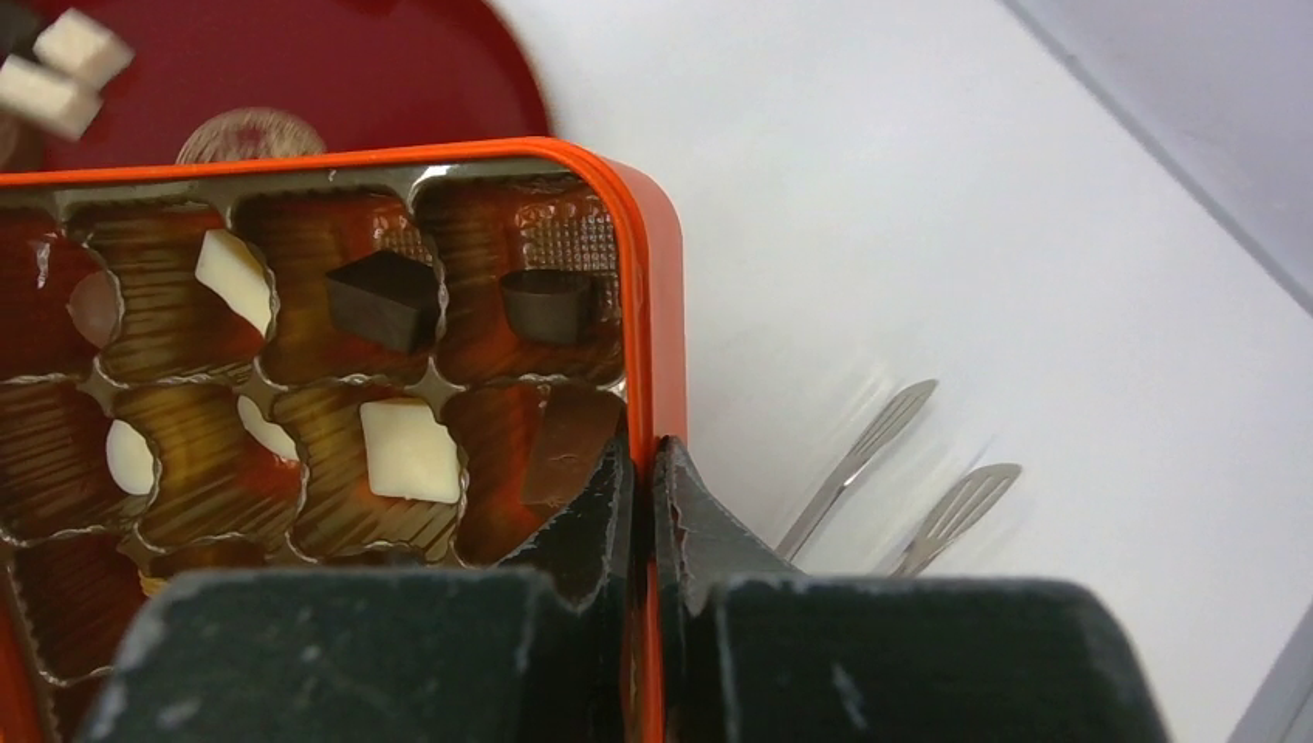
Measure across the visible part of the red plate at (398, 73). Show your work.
True size: about 20.2 cm
Opposite edges: (112, 81), (523, 58)
Apparent size = sqrt((523 - 112)^2 + (81 - 58)^2) = 412 px
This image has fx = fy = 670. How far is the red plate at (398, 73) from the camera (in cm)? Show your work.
Depth = focal length * true size / apparent size = 670 * 20.2 / 412 = 32.8 cm
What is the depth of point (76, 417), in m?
0.181
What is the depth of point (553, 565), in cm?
7.9
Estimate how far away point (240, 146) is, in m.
0.332
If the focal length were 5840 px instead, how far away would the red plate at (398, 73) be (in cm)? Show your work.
Depth = focal length * true size / apparent size = 5840 * 20.2 / 412 = 286.3 cm
